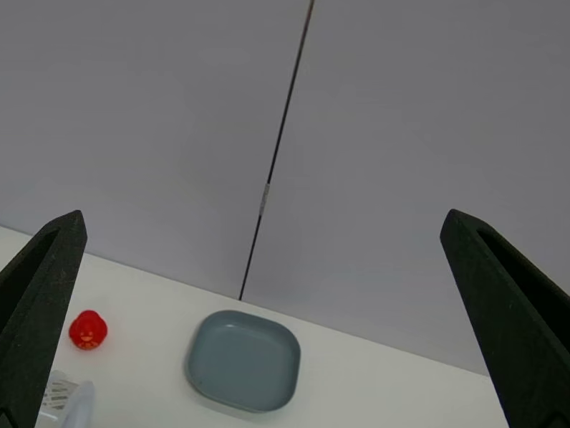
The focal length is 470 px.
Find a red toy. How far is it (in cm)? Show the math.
Location: (88, 329)
Edges: (74, 344), (101, 317)
Span in pixels = sqrt((101 - 74)^2 + (344 - 317)^2) = 38 px
Actual span ≈ 4.6 cm
Depth = focal length * actual span / span in pixels = 470 * 4.6 / 38 = 56.9 cm
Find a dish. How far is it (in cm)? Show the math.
Location: (243, 360)
Edges: (189, 346), (298, 376)
Span in pixels = sqrt((298 - 189)^2 + (376 - 346)^2) = 113 px
Actual span ≈ 14.2 cm
Depth = focal length * actual span / span in pixels = 470 * 14.2 / 113 = 59.1 cm
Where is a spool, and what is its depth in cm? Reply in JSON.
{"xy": [67, 418], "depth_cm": 43.2}
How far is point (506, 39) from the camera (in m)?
0.38
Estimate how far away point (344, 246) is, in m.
0.56
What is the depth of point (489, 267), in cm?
9.6
